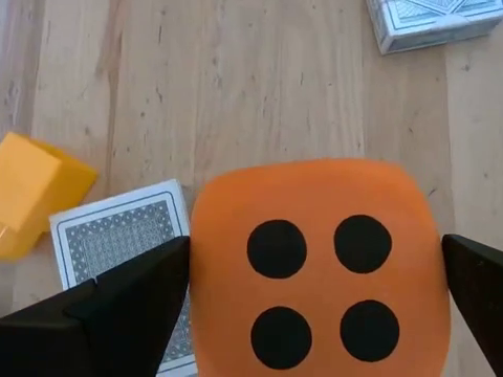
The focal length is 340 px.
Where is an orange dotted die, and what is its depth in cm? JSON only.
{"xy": [319, 291], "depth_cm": 9.9}
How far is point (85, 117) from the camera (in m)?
0.188
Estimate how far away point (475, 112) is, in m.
0.186
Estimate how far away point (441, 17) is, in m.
0.173
